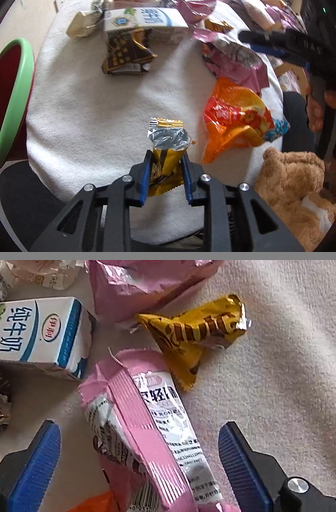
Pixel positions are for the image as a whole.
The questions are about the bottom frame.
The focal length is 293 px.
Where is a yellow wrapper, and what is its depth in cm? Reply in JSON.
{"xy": [198, 330], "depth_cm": 15.6}
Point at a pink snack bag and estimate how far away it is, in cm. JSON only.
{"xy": [155, 462], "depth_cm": 11.8}
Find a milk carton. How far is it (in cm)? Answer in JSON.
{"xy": [31, 338], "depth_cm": 19.7}
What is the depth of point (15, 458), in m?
0.088
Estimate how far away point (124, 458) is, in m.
0.133
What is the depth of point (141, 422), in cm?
13.5
